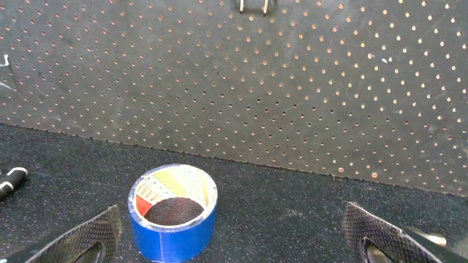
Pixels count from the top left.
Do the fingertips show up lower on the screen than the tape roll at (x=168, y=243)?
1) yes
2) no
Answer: 2
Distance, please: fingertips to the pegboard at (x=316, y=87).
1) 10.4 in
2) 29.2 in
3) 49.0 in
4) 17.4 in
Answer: 1
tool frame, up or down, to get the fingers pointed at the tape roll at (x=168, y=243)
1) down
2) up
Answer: 1
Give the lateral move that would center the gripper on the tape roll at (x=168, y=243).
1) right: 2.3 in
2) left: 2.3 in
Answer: 2
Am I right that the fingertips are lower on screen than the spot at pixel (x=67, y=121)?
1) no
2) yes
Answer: 2
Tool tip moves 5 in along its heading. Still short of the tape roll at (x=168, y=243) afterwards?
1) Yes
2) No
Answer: 2
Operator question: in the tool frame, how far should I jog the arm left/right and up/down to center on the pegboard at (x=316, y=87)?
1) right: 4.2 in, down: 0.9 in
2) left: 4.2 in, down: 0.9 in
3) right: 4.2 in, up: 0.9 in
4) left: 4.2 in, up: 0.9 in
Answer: 1
